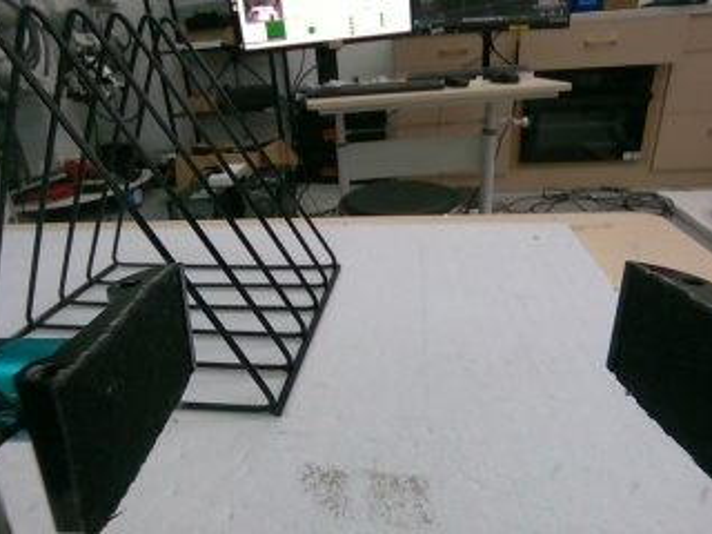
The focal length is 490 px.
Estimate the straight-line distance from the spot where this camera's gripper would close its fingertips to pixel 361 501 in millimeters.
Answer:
109

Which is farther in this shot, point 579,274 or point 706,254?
point 706,254

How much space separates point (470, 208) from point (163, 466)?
2238 millimetres

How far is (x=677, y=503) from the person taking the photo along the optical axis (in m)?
0.17

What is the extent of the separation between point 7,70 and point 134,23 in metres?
0.98

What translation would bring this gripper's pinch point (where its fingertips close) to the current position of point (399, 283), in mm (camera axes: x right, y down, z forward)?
(23, 5, 229)

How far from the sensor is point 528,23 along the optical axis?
5.491 ft

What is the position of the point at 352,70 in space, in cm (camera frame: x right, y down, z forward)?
(-2.1, -122.7, 300.3)

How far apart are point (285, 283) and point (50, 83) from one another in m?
2.87

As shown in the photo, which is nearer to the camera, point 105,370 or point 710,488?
point 105,370

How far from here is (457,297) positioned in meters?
0.32

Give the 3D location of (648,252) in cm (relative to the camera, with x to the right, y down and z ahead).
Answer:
(24.7, -1.2, 41.0)

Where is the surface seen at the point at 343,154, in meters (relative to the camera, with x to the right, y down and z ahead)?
(-0.047, -0.431, 1.854)

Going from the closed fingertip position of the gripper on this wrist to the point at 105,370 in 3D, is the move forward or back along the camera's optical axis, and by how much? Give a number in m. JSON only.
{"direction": "back", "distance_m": 0.045}

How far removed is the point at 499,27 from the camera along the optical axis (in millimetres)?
1706

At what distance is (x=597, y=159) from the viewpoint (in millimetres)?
2526

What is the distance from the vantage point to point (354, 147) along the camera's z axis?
1.86 meters

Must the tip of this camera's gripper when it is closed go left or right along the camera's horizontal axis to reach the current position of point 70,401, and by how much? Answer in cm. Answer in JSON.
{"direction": "left", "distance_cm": 4.3}

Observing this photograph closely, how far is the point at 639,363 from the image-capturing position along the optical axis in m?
0.09

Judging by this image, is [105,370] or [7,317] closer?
[105,370]

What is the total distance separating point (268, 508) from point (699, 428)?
15.1 cm

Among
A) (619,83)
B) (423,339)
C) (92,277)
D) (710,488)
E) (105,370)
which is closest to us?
(105,370)

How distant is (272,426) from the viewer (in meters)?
0.22

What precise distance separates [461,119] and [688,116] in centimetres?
108.9

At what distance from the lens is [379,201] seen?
124.4cm

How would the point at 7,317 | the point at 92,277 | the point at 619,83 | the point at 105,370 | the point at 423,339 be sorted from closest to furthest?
the point at 105,370, the point at 423,339, the point at 7,317, the point at 92,277, the point at 619,83

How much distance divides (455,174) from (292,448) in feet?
7.90
